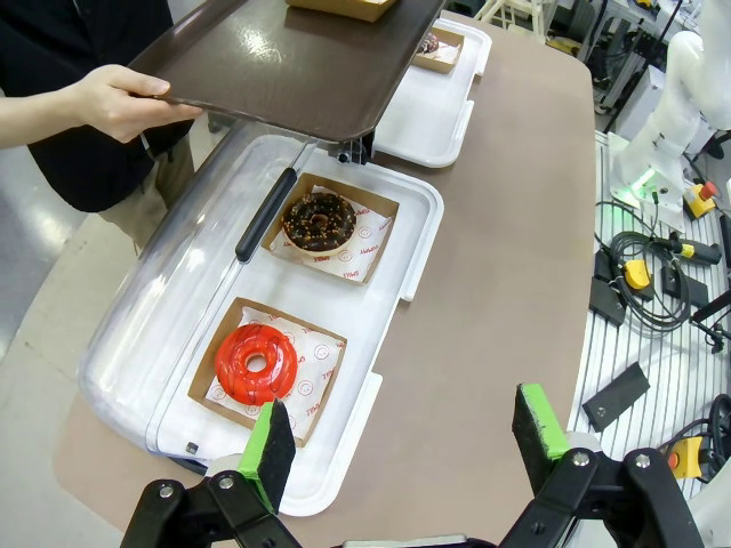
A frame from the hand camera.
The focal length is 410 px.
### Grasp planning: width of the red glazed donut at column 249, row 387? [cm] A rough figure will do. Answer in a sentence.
To fit around the red glazed donut at column 249, row 387, the fingers should spread 9 centimeters.

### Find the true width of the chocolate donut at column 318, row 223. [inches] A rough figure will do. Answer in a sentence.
The real-world width of the chocolate donut at column 318, row 223 is close to 4 inches.

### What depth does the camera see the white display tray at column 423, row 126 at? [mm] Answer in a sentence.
The distance between the lens and the white display tray at column 423, row 126 is 671 millimeters.

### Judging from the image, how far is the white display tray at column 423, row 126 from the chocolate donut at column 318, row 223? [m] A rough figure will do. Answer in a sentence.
Measured point to point, the white display tray at column 423, row 126 and the chocolate donut at column 318, row 223 are 0.30 meters apart.

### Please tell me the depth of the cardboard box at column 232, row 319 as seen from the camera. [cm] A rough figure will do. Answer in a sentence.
The camera sees the cardboard box at column 232, row 319 at a depth of 46 centimeters.

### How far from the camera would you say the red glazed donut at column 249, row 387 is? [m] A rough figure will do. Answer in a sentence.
The camera is separated from the red glazed donut at column 249, row 387 by 0.42 meters.

